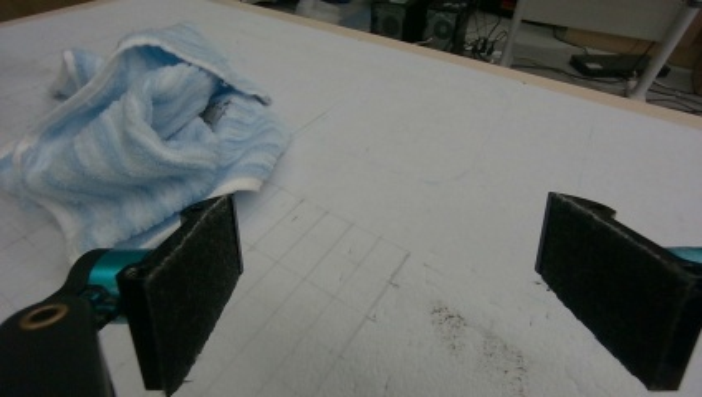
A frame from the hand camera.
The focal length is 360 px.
Q1. Now determine: pixel (585, 43) or pixel (108, 351), which is farther from the camera?
A1. pixel (585, 43)

Q2. I need the actual distance from the towel at (141, 156) to pixel (70, 108), not the on-screen one. Use centimeters.
A2. 7.1

Q3. Find the depth of the towel at (141, 156). Use centimeters.
A3. 18.7

Q4. the depth at pixel (477, 225) in centimeters?
A4. 22.2

Q5. distance camera pixel (70, 108)
Use centimeters.
A5. 21.3

